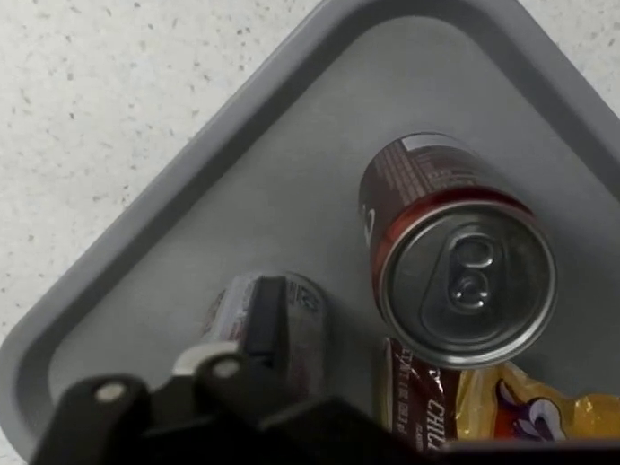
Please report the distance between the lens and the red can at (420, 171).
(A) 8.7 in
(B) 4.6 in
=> A
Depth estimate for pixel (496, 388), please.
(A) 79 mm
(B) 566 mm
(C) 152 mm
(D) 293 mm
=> D
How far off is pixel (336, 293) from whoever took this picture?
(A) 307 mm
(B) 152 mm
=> A
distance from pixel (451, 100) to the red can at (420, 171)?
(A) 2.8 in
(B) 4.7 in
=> A
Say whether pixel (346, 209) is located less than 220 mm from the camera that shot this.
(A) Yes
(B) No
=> B
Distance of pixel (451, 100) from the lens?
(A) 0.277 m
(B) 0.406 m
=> A
